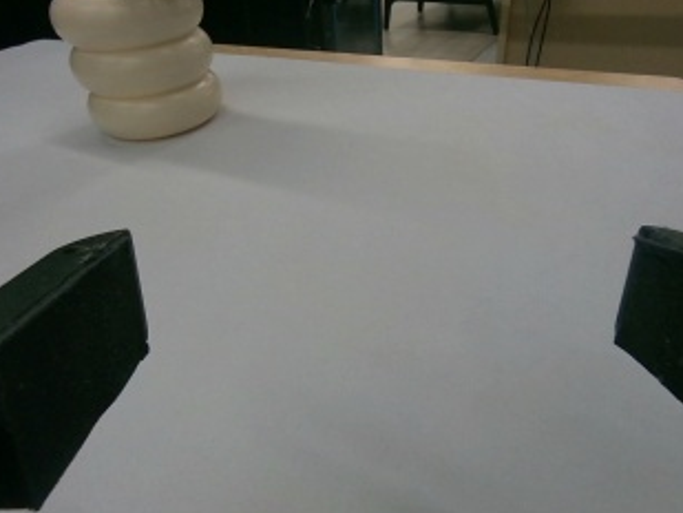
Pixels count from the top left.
What distance separates pixel column 582, row 284 from the camera? Answer in cm. Round it. Say it as you would aloud. Answer: Twenty centimetres.
Let me check the distance from pixel column 467, row 472 to pixel column 175, row 489. Answer in cm. Round it. Say it as you would aloud. Answer: Nine centimetres.
Estimate the distance between the camera and pixel column 615, row 129. Answer in cm. Round it. Say it as you would aloud. Answer: Thirty-two centimetres.
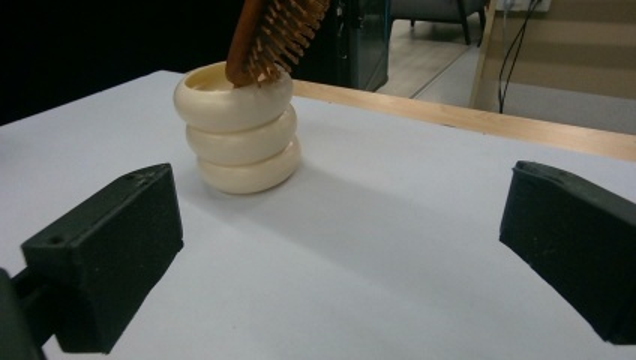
What distance separates pixel column 143, row 270 from the camera? Answer in cm. Round it. Say it as you would aloud. Answer: Eight centimetres.
Let me check the distance from pixel column 384, row 74 to pixel column 143, row 270. Answer in cm. Round it. Say it as you would aloud. Answer: Two hundred thirty centimetres.
Estimate the distance between the camera and pixel column 102, row 203. Answer in cm. Round it. Say it as you would aloud. Answer: Seven centimetres.
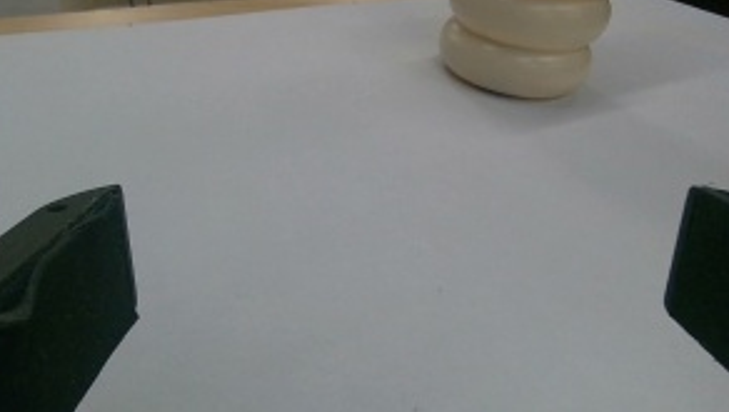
What distance separates pixel column 413, row 215 from the camera? Answer in cm. Round it. Say it as you would aloud. Answer: Twenty-five centimetres.
Let me check the distance from pixel column 235, row 111 to pixel column 413, row 215. Answer in cm. Round it. Say it as you would aloud. Answer: Thirteen centimetres.
Estimate the distance between the camera and pixel column 418, row 373. Answer in cm. Round it. Say it as you would aloud. Answer: Eighteen centimetres.
